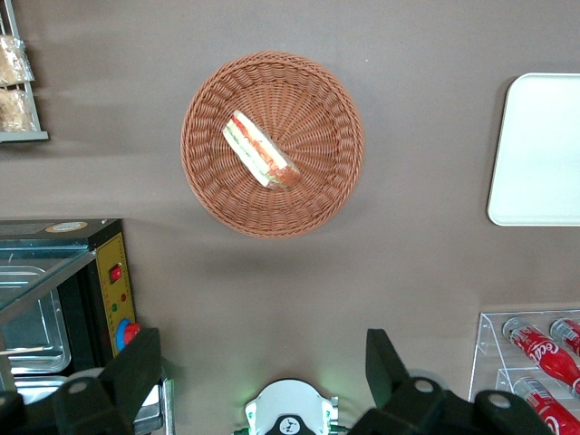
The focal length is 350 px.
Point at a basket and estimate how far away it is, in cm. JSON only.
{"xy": [322, 194], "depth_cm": 61.5}
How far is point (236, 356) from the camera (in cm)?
73.2
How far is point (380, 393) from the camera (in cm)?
12.3
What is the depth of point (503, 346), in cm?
73.3
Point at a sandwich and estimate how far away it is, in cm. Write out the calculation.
Location: (260, 150)
Edge pixels: (245, 164), (270, 141)
Size in pixels = √((270 - 245)² + (164 - 141)²) = 34 px
True size ≈ 5.2 cm
Depth = focal length × true size / size in pixels = 350 × 5.2 / 34 = 53.5 cm
